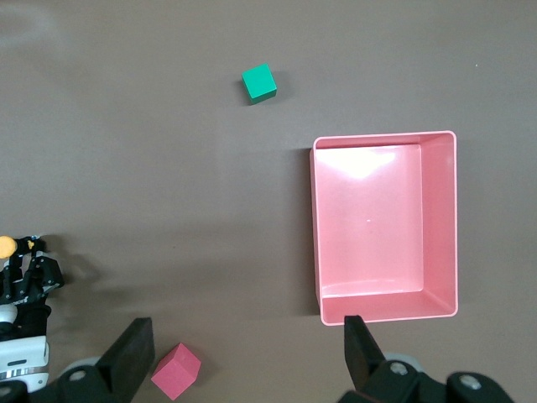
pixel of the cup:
not in frame
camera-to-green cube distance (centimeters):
57.2
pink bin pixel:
<453, 227>
